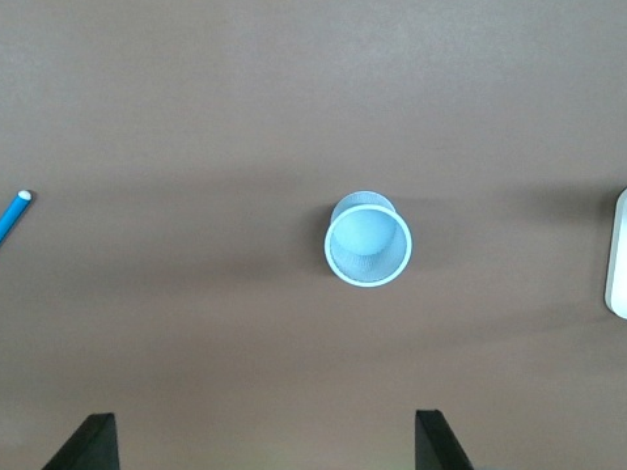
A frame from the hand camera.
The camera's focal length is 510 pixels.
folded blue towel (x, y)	Folded blue towel not visible.
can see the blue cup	True.
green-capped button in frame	False.
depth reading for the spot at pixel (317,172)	611 millimetres.
